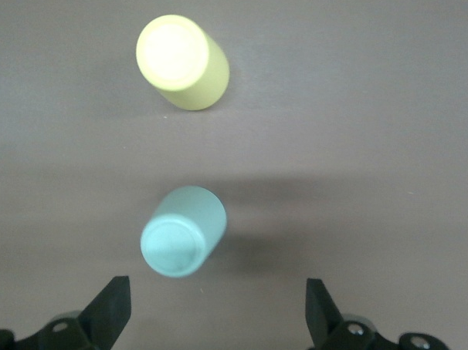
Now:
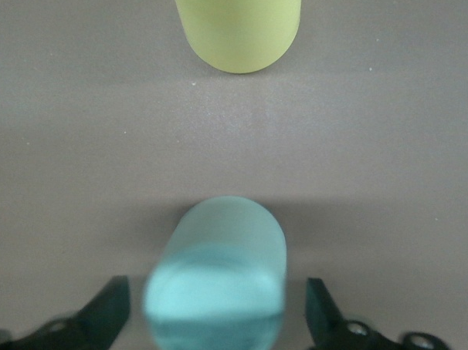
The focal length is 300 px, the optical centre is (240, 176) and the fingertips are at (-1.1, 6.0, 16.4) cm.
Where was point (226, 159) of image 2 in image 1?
[187, 162]
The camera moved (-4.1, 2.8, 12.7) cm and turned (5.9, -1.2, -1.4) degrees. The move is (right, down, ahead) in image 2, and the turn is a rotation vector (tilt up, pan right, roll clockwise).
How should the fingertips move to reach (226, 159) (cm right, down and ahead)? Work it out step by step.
Match in image 1: (187, 162)
Lens distortion: small
Corrected for the turn = (187, 162) rotated by (-5.9, 1.2, 1.4) degrees = (193, 192)
Shift in x = 193 - 226 = -33 px
Pixels from centre = 193 - 240 = -47 px
Depth = (focal length * move right - pixels from centre * move ahead) / shift = (300 * (-4.1) - (-47) * 12.7) / (-33) = (-1230 - (-596.9)) / (-33) = -633.1 / (-33) = 19.2 cm
Right of the camera = (x - centre x) * depth / focal length = (226 - 240) * 19.2 / 300 = -0.9 cm
Down from the camera = (y - centre y) * depth / focal length = (159 - 176) * 19.2 / 300 = -1.1 cm
Offset = (right, down, depth) - fingertips = (-0.9, -1.1, 19.2) - (-1.1, 6.0, 16.4) = (0.2, -7.1, 2.8) cm
Would closing now pinch that exact spot? no
